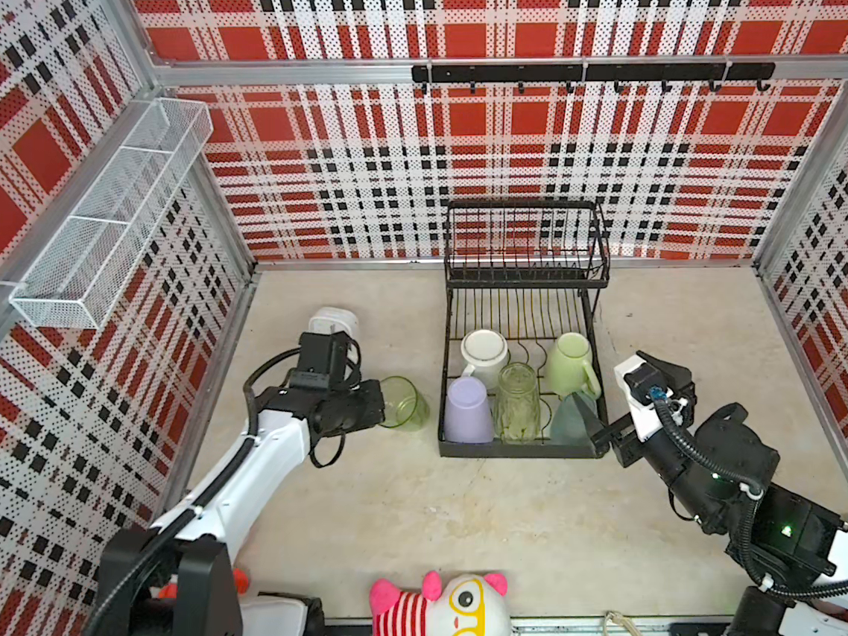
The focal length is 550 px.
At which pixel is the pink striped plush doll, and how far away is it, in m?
(460, 625), 0.702 m
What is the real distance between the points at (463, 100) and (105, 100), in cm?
56.3
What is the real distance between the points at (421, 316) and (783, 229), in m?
0.797
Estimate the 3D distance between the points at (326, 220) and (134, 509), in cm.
65.4
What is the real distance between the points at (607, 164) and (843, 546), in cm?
80.1
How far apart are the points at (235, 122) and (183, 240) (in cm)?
24.4
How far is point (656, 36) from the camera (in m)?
0.890
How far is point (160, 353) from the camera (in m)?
0.963
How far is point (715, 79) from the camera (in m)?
0.905
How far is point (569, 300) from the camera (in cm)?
113.3
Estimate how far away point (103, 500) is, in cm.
81.2
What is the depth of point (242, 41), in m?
0.886
